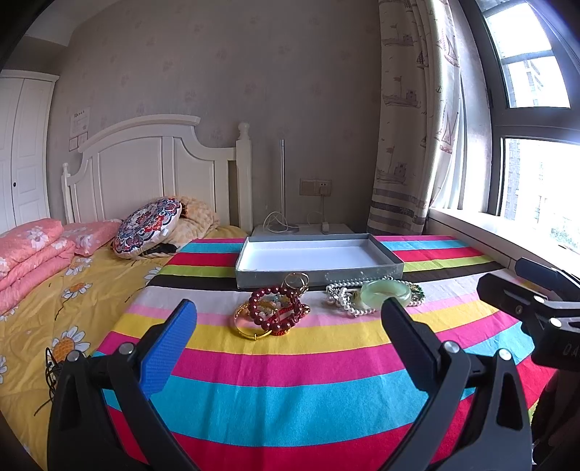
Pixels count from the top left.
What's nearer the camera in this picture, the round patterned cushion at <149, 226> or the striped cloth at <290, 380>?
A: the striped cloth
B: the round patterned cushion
A

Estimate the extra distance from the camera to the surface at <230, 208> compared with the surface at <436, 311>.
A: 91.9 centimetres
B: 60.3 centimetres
A

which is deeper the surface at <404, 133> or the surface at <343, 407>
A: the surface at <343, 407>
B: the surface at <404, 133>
B

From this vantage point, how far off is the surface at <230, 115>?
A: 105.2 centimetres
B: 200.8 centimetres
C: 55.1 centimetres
A

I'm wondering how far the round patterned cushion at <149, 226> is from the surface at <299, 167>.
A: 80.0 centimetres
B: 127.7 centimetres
A

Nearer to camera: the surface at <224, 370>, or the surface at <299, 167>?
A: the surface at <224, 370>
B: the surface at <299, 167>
A

